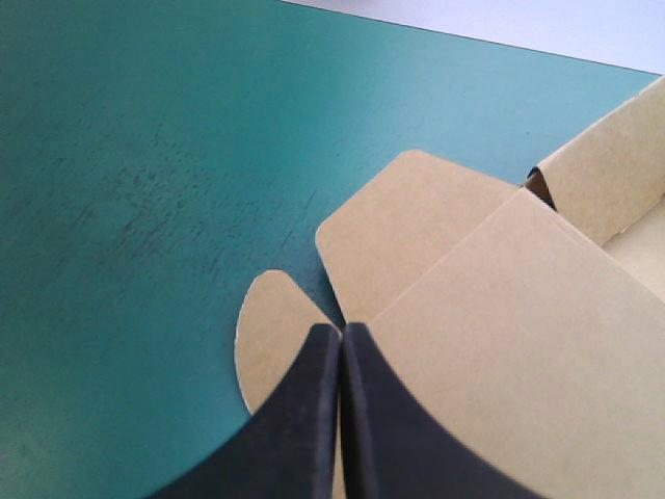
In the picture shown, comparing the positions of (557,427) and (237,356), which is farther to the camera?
(237,356)

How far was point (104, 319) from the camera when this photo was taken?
44.9 centimetres

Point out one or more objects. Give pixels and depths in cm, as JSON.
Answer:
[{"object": "lid", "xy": [500, 311], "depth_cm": 37.7}]

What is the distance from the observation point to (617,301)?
35.7cm

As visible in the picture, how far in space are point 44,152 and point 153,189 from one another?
13.4cm

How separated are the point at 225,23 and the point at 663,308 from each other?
22.68 inches

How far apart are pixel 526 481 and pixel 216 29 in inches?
23.39

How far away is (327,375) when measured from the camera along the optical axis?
0.307 ft

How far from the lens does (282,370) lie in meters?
0.413

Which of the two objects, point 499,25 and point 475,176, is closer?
point 475,176

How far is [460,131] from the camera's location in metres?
0.562

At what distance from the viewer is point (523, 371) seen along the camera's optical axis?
1.181 ft

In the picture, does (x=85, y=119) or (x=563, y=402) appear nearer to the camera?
(x=563, y=402)

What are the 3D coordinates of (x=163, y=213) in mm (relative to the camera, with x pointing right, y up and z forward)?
(-166, 11, 509)

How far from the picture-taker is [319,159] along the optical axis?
544 mm

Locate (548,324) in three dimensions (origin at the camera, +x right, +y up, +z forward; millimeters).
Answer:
(153, -70, 365)

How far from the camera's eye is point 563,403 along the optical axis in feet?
1.136

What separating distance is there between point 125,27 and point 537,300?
591 mm
